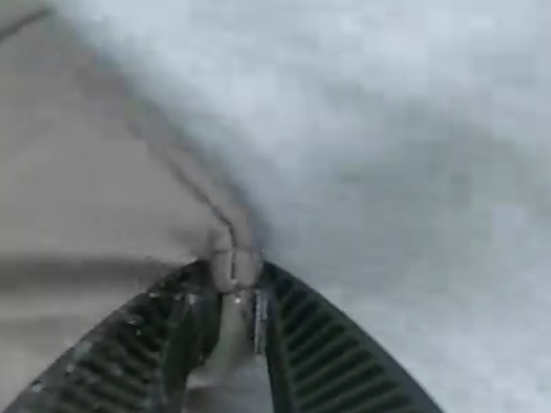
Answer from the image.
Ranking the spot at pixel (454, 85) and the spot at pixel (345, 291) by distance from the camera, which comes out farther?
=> The spot at pixel (345, 291)
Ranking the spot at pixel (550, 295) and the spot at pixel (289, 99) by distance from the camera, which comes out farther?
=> The spot at pixel (550, 295)
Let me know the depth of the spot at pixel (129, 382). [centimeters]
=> Roughly 9.5 centimetres
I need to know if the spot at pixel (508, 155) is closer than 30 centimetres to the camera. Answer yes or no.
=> Yes
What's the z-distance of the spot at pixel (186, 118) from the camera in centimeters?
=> Roughly 11.0 centimetres
